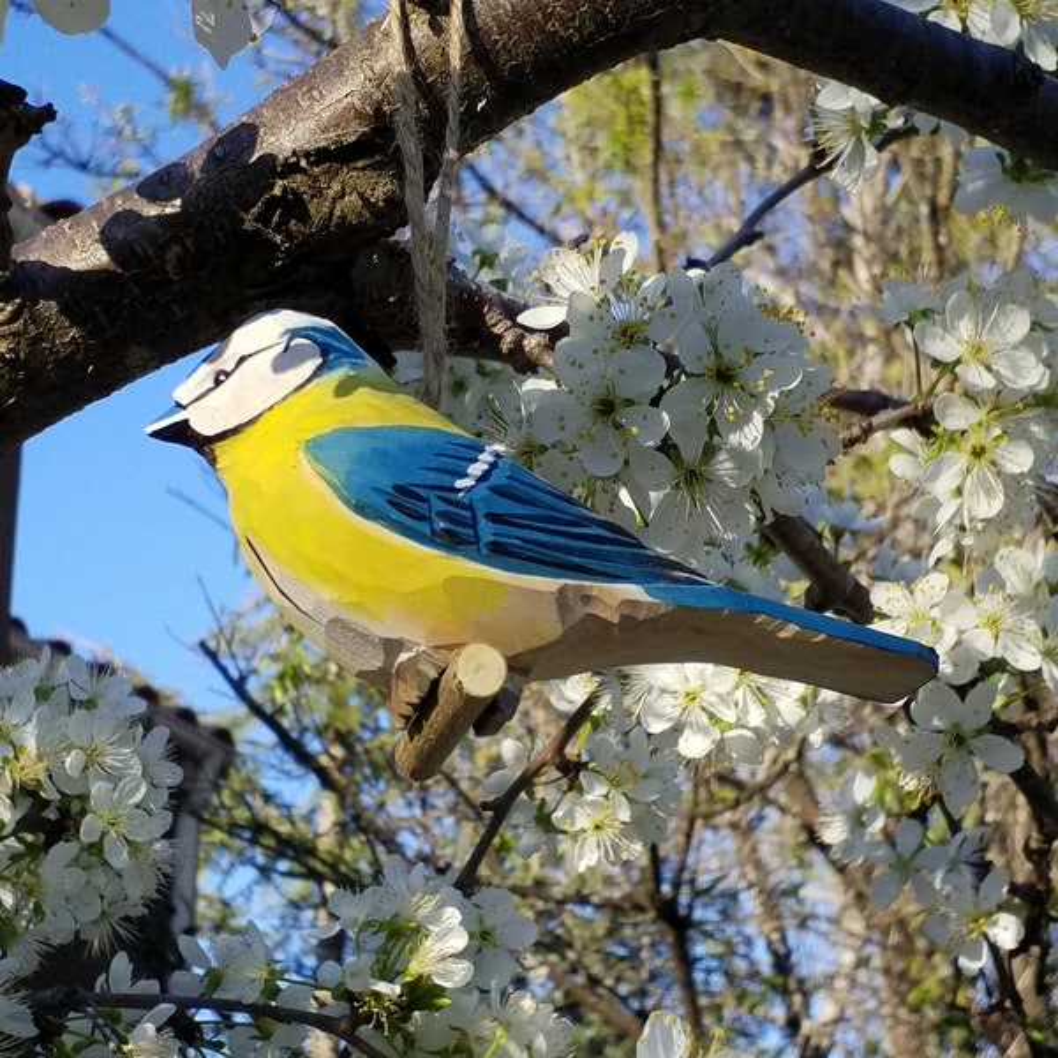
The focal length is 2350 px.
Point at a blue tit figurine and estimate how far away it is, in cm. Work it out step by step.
Position in the image: (466, 536)
Endpoints: (170, 415), (905, 695)
Size in pixels = sqrt((905 - 170)**2 + (695 - 415)**2) = 787 px
Actual size ~ 15.0 cm
Distance = focal length * actual size / size in pixels = 2350 * 15.0 / 787 = 44.8 cm
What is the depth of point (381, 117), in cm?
53.4
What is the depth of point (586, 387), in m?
0.563
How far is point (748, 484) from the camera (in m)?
0.568
